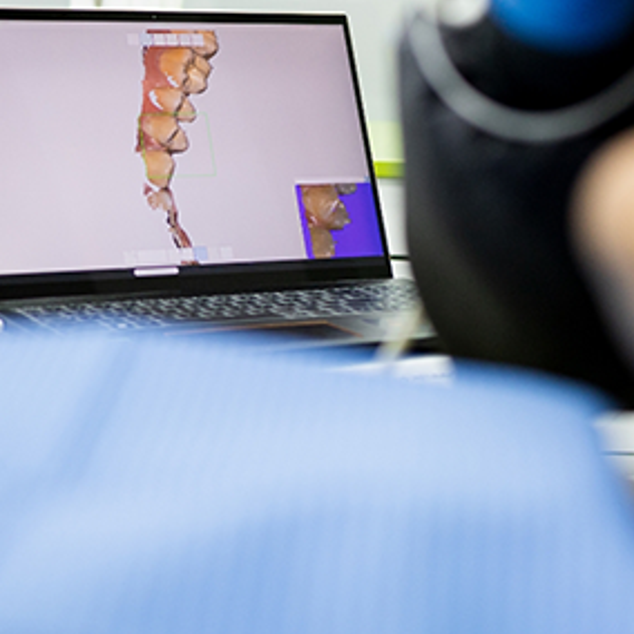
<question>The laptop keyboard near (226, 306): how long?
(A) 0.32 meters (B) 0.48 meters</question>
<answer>(A)</answer>
